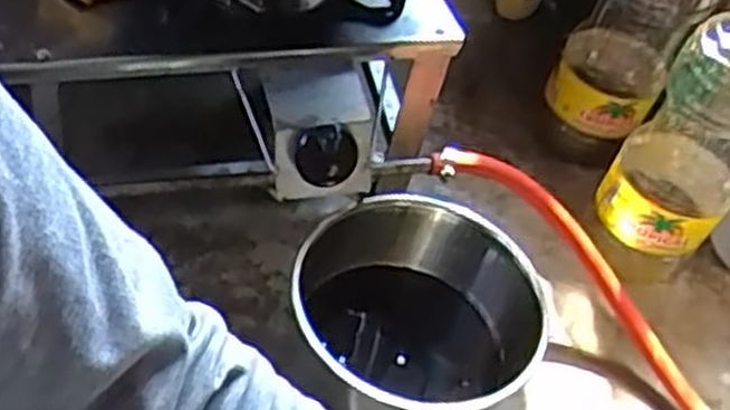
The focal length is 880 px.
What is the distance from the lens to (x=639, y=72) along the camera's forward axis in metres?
0.899

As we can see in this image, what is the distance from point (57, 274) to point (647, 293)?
0.749 m

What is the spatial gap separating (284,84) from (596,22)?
0.348m

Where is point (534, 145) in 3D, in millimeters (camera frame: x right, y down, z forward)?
(176, -62, 990)

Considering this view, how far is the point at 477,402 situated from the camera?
633 mm

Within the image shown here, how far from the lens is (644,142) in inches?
34.22

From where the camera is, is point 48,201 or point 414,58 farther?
point 414,58

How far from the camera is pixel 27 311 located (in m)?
0.233

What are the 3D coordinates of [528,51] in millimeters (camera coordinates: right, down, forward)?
(179, -172, 1049)

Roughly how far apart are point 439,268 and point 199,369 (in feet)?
1.662

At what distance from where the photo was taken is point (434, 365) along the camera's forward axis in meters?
0.762

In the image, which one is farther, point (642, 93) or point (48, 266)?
point (642, 93)

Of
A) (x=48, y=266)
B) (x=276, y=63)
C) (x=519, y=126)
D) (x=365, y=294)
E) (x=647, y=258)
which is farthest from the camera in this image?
(x=519, y=126)

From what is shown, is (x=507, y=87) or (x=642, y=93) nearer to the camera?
(x=642, y=93)

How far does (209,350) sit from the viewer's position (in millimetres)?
317

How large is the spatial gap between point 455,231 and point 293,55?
203 mm

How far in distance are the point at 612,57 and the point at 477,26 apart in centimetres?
20.3

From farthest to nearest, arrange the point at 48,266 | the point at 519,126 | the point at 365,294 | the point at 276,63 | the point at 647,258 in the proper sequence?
the point at 519,126
the point at 647,258
the point at 365,294
the point at 276,63
the point at 48,266

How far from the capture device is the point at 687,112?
76.9 centimetres

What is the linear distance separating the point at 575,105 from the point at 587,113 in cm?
1.4

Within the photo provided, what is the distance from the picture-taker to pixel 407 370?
76.4 centimetres

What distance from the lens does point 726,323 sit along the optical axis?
34.95 inches

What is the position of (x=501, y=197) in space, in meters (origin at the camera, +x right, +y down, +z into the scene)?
(0.134, -0.007, 0.928)
